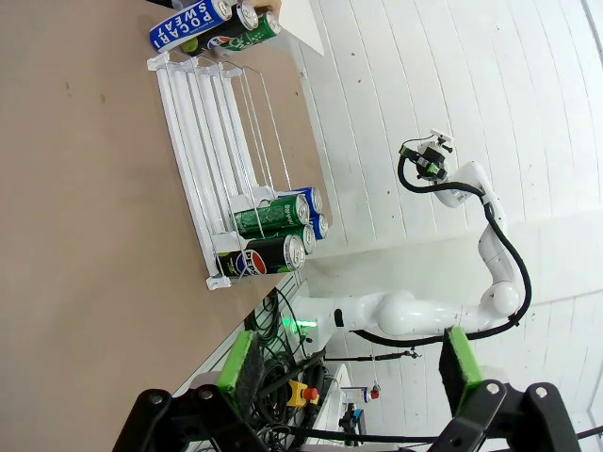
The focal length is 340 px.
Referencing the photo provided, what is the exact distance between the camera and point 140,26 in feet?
1.407

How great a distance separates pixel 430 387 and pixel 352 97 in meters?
2.043

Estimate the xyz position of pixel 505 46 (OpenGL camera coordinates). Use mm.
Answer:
(1184, 1053, -1508)

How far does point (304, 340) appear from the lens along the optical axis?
105.7cm

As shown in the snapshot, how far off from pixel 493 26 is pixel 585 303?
1.864 metres

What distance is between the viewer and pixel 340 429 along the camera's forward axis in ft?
3.596

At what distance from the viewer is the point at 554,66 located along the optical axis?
4.670 feet

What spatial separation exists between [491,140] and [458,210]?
1.508 feet

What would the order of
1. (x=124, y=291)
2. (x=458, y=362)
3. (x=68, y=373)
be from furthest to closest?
(x=124, y=291) > (x=68, y=373) > (x=458, y=362)

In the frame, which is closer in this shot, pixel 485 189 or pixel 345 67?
pixel 485 189

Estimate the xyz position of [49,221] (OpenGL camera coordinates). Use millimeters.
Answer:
(-264, 8, -293)

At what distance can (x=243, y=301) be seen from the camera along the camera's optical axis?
0.614 meters

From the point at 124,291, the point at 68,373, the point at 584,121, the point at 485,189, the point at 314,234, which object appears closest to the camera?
the point at 68,373

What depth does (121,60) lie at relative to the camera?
396 millimetres

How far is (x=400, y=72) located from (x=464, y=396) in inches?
78.67

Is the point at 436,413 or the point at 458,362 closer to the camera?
the point at 458,362

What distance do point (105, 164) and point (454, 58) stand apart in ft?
6.271

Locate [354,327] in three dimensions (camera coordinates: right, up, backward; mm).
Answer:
(170, -301, -1013)

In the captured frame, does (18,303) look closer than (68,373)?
Yes

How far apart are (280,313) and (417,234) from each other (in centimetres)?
128.1

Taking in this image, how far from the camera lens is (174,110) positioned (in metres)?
0.491

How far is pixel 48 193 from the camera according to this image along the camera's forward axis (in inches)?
11.55

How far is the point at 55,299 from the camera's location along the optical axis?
0.942 ft
